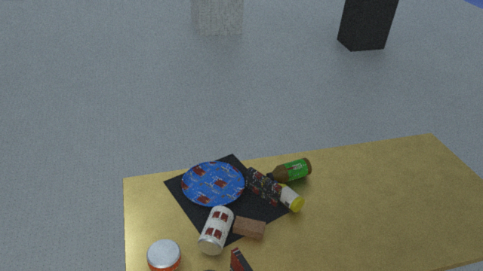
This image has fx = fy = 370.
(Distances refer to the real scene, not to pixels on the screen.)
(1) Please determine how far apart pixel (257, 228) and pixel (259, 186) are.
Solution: Around 15.0 centimetres.
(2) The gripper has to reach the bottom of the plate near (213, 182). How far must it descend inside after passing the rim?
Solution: Around 1.5 centimetres.
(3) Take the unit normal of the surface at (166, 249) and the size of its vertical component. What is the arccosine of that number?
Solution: Around 0 degrees.
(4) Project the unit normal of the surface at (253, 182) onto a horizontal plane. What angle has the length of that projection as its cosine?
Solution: Around 0 degrees.
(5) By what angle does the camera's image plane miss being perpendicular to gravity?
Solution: Around 52 degrees.
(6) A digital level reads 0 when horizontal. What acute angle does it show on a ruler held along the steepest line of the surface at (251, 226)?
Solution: Around 1 degree.
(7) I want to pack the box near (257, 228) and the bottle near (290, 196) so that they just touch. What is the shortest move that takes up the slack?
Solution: Around 9.8 centimetres.
